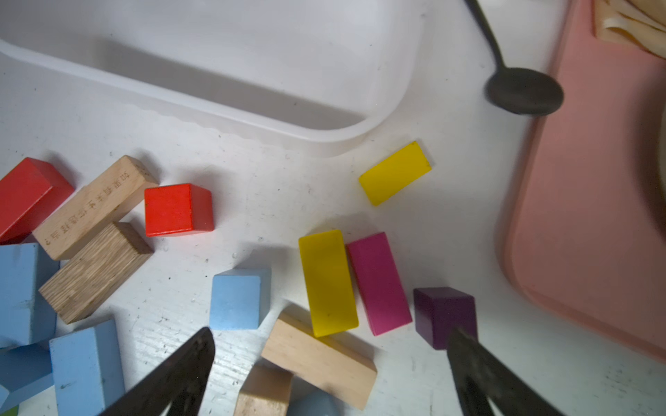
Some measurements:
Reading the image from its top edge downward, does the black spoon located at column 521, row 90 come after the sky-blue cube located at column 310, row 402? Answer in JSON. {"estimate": "no"}
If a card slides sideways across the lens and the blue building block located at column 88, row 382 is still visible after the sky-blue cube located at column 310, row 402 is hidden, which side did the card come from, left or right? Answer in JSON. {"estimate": "right"}
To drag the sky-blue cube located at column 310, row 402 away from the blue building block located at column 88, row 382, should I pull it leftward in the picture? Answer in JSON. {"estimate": "no"}
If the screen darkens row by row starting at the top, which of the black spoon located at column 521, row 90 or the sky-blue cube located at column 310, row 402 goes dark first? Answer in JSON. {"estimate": "the black spoon"}
